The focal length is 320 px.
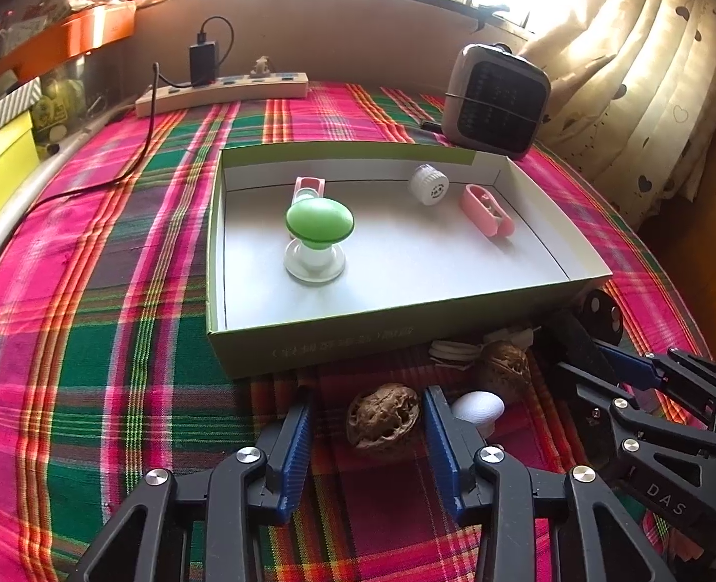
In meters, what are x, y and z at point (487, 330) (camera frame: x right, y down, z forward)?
(0.069, 0.020, 0.158)

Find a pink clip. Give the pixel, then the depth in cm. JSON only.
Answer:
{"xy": [308, 189], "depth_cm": 17.8}

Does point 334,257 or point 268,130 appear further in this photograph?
point 268,130

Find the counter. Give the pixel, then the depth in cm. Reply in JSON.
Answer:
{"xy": [111, 324], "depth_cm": 12.9}

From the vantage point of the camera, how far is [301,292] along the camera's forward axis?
0.157 m

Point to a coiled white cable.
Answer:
[450,350]

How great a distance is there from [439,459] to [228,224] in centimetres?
17.1

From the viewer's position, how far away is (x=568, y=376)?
0.414 ft

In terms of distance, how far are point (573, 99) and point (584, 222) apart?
0.462m

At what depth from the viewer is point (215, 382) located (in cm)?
12.3

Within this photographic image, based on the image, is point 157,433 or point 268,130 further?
point 268,130

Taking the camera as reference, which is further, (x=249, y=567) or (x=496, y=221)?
(x=496, y=221)

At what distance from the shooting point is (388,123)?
0.342m

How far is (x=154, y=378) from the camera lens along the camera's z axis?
118 millimetres

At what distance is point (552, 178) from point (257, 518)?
1.491 feet

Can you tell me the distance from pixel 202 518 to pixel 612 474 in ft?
0.451

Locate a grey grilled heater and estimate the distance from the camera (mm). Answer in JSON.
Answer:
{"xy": [497, 101], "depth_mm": 279}

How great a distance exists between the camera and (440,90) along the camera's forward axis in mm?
537

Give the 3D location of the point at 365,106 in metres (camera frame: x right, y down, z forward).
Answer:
(0.008, -0.256, 0.386)

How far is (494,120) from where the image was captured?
294 mm

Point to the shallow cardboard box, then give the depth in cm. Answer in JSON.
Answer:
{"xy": [316, 345], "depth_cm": 11.7}

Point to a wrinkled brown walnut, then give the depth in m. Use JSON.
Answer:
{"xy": [383, 421], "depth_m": 0.101}

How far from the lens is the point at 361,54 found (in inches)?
18.73
